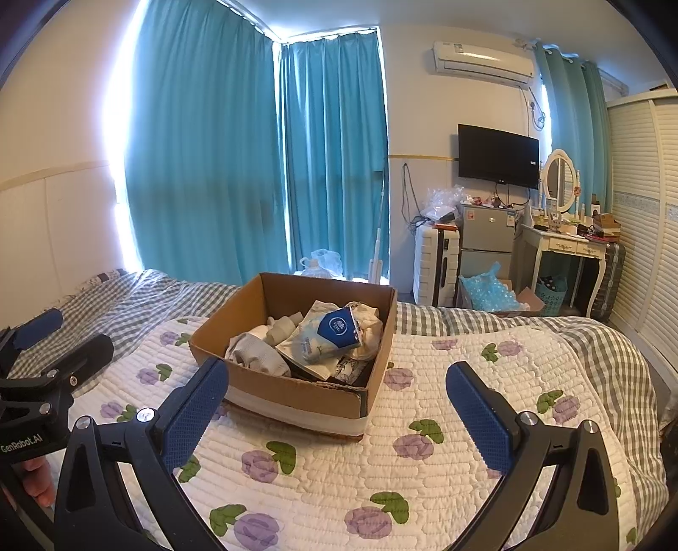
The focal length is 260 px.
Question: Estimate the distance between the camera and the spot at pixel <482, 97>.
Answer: 1.46 m

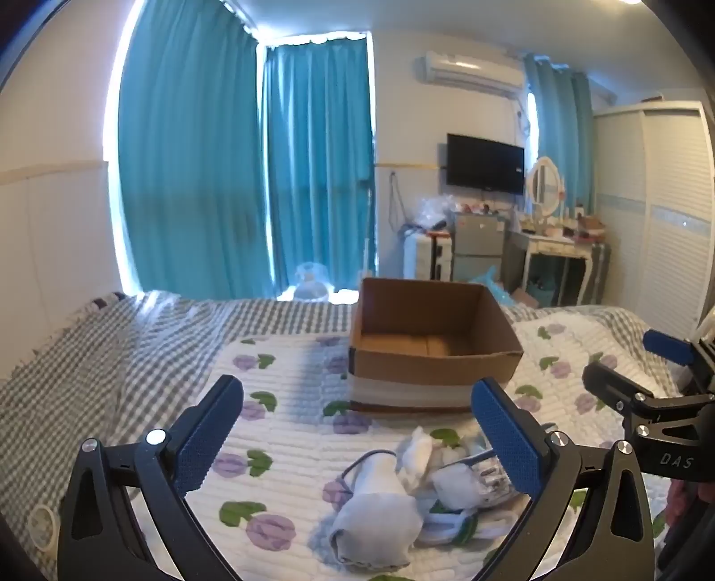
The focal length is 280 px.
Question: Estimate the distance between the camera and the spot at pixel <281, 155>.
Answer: 2.01 m

